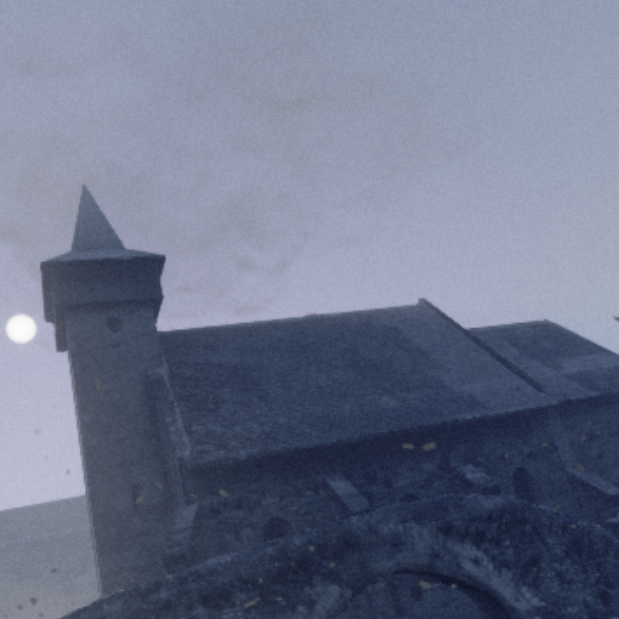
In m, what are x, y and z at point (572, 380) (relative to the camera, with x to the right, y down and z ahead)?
(9.75, 2.86, 22.71)

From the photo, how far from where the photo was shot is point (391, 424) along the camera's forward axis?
17.9 meters

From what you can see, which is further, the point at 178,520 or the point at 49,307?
the point at 49,307

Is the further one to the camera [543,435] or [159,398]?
[543,435]

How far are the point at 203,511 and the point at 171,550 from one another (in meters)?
1.54

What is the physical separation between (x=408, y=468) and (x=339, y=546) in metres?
6.71

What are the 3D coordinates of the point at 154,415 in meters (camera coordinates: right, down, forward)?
(-5.18, 3.57, 17.74)

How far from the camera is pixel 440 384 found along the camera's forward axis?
20.6 meters

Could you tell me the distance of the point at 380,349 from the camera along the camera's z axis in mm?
22277

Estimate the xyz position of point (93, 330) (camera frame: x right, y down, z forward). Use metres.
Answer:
(-7.49, 0.75, 18.38)

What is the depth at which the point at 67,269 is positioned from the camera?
18.8 metres

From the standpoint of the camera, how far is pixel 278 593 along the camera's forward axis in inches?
415

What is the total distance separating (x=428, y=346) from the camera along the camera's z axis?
23045 millimetres

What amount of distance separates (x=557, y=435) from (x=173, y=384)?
13.2 m

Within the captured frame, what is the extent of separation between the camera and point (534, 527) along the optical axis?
41.9 ft

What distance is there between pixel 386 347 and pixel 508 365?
177 inches

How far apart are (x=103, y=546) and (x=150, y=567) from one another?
1541 millimetres

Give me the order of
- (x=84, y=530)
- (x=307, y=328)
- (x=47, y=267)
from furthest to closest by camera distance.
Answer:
(x=84, y=530), (x=307, y=328), (x=47, y=267)

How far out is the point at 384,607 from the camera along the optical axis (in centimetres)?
1399

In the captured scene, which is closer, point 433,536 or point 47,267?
point 433,536

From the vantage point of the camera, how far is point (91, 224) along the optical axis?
21.6 meters

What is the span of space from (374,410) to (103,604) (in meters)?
10.9

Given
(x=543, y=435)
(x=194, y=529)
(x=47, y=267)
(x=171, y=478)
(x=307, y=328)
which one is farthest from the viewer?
(x=307, y=328)
